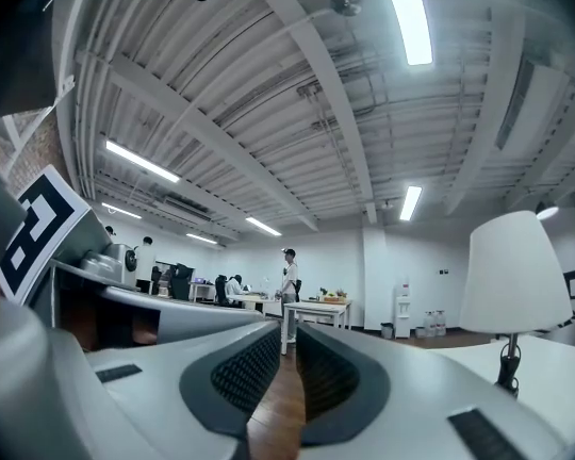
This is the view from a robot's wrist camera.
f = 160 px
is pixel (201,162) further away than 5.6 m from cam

no

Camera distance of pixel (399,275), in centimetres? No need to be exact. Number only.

288

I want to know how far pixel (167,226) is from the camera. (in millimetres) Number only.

4416

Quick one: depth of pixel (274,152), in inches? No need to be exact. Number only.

90

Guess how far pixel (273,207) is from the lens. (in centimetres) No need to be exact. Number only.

388

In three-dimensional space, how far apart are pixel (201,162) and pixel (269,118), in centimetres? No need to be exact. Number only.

146

